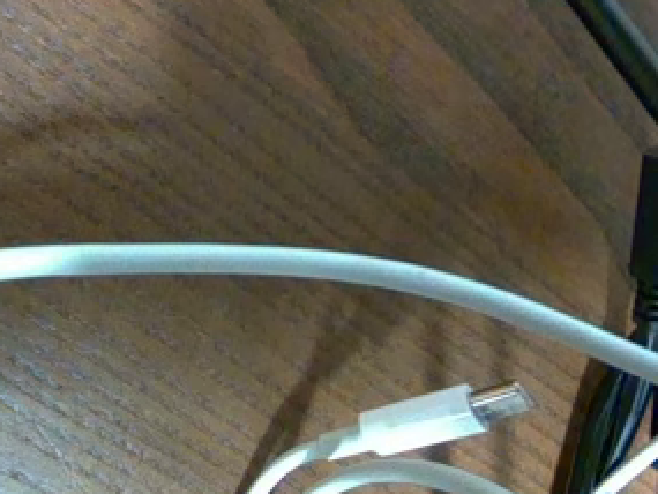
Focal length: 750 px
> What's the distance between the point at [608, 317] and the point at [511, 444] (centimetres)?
Around 3.0 cm, point to point.
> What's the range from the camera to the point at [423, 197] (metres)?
The point at [423, 197] sits about 0.132 m away.
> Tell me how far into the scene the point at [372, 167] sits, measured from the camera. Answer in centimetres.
Maybe 12.8 cm.
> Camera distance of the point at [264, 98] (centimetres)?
11.9 cm, roughly.
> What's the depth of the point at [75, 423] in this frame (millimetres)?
Roughly 114 mm from the viewpoint.
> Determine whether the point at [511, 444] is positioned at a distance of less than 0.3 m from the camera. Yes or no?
Yes.
